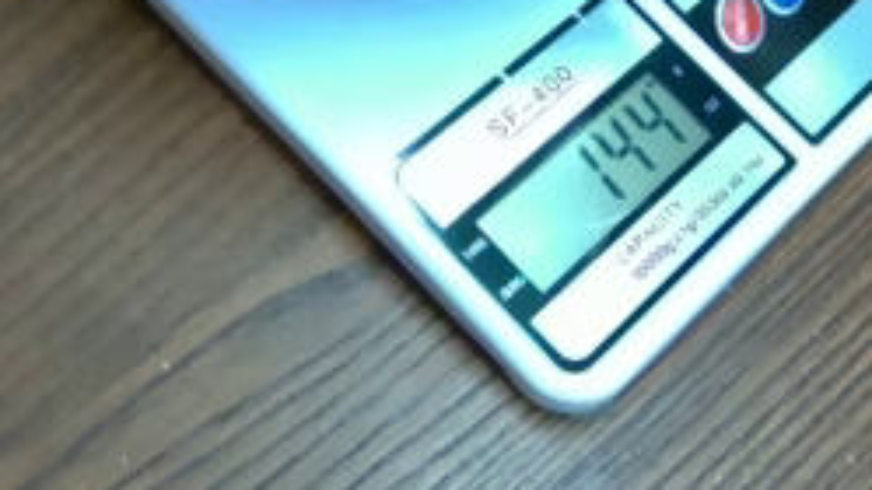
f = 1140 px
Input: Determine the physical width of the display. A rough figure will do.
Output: Best guess: 0.02 meters.
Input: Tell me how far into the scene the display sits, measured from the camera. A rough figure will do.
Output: Close to 0.24 meters.
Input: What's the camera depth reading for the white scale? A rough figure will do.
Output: Looks like 0.24 meters.
